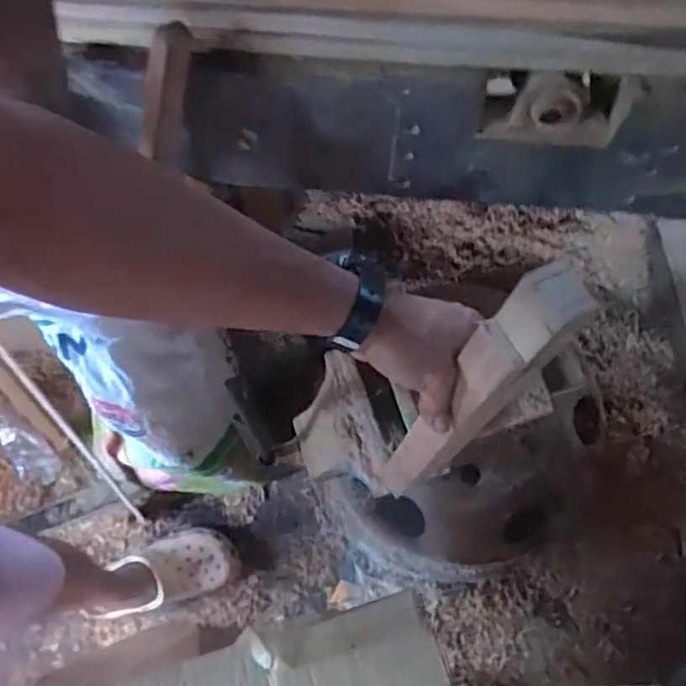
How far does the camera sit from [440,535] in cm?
101.6

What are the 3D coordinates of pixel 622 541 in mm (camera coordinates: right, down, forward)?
(537, 382, 1164)

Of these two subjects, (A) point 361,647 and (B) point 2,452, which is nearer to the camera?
(A) point 361,647

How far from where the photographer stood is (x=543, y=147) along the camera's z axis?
2.166 ft

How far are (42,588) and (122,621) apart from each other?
0.498 m

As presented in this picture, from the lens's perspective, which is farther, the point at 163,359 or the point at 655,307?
the point at 655,307

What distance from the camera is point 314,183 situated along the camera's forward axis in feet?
2.500

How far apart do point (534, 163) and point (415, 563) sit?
29.98 inches

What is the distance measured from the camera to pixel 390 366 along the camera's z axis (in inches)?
17.30

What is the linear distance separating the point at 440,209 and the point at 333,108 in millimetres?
739

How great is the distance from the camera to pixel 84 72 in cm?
61.9

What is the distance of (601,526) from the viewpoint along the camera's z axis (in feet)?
3.850

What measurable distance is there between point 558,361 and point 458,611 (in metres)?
0.541

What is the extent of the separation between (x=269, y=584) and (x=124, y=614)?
0.272 metres

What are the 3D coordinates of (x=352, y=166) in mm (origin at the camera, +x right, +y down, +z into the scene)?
(11, -210, 719)

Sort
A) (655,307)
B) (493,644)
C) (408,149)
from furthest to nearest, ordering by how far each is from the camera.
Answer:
(655,307)
(493,644)
(408,149)

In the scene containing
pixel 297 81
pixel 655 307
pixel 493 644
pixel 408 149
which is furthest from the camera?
pixel 655 307

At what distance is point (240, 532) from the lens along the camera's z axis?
119.8 cm

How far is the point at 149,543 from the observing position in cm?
118.3

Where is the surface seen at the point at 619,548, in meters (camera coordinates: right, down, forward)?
(0.528, 0.393, 1.158)

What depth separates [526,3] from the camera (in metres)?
0.544

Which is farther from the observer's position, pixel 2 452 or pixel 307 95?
pixel 2 452

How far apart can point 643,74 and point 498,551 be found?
735 millimetres
